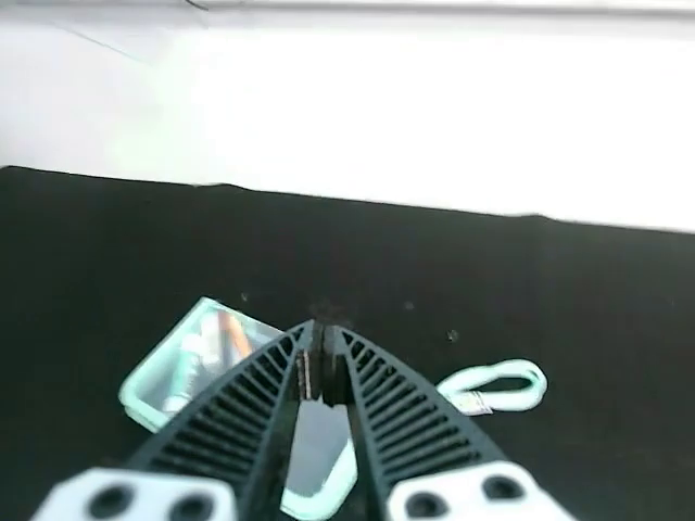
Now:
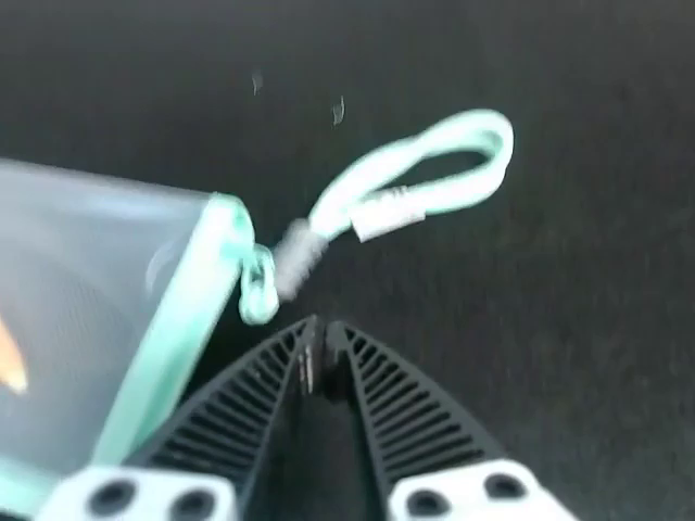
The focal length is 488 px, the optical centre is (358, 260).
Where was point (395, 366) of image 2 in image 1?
on the gripper
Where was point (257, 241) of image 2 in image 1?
hidden
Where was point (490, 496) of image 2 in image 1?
on the gripper
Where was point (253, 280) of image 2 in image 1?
hidden
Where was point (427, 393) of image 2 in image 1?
on the gripper
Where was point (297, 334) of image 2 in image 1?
on the gripper
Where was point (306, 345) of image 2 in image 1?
on the gripper
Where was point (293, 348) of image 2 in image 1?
on the gripper
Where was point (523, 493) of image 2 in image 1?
on the gripper
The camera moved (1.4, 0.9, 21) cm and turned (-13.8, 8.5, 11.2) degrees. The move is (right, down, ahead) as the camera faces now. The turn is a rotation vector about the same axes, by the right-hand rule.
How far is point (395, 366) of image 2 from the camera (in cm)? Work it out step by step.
In image 1: it moves with the camera, so can't triangulate
Estimated depth: about 11.3 cm
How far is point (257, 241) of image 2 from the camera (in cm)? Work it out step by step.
In image 1: hidden, so can't triangulate
Estimated depth: about 21.9 cm
